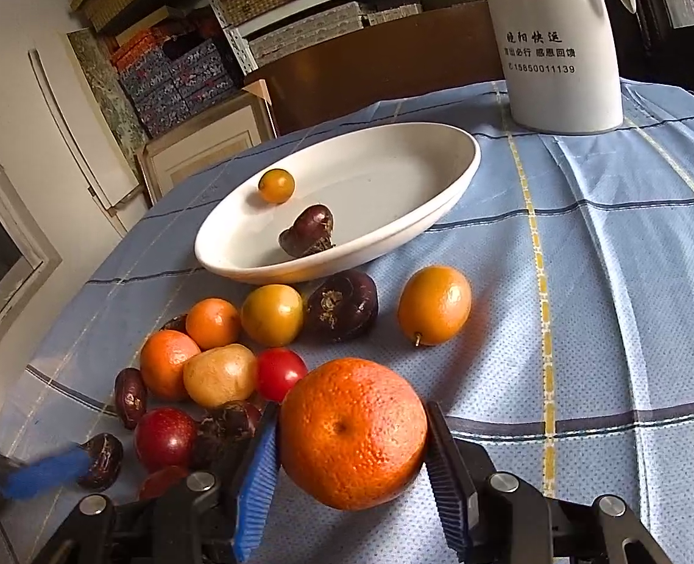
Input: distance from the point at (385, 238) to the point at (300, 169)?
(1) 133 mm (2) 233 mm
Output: 2
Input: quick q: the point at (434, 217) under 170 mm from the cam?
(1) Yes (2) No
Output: 2
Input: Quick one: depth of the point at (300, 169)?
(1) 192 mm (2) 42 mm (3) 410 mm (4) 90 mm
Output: 3
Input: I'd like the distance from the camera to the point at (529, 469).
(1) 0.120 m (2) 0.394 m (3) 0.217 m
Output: 1
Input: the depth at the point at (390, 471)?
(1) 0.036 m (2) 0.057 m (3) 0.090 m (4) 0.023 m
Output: 3
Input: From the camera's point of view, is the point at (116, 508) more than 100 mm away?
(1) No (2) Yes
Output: 1
